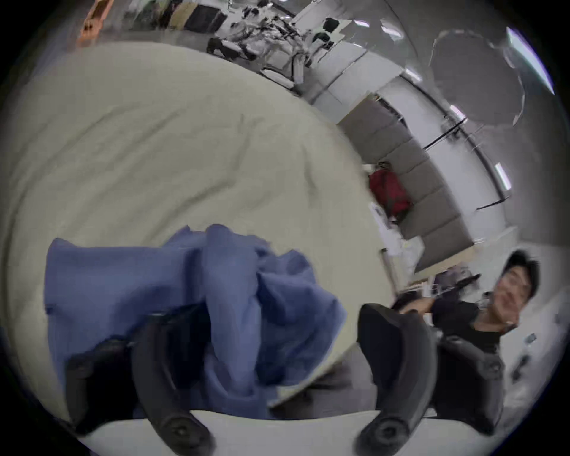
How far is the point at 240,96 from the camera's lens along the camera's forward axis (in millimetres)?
323

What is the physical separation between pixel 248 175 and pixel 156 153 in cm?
12.0

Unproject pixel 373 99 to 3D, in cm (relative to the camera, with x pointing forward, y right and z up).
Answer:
(82.3, 60.1, 88.3)

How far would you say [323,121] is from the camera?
0.767 m

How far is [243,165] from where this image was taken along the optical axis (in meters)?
0.218

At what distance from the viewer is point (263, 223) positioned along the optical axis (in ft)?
0.647

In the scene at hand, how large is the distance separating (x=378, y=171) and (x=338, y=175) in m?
0.412

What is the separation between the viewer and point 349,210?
394 mm

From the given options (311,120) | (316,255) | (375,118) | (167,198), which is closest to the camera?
(167,198)

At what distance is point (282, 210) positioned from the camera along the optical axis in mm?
229

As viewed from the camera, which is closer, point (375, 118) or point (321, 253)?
point (321, 253)

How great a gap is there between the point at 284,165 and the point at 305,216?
0.102m

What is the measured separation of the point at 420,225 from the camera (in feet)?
2.103

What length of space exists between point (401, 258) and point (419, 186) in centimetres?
39.6

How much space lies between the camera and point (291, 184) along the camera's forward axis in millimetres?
273

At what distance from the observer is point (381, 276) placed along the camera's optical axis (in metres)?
0.374

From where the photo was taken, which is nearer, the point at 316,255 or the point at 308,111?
the point at 316,255

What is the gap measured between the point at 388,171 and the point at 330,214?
2.050 feet

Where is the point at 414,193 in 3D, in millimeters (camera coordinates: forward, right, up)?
(668, 643, 177)

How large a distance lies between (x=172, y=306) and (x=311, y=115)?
834 millimetres

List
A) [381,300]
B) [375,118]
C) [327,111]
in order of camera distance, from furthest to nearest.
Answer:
[327,111] → [375,118] → [381,300]

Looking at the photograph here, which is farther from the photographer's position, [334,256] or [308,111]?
[308,111]

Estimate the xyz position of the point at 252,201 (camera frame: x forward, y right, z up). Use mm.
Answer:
(200, -40, 33)
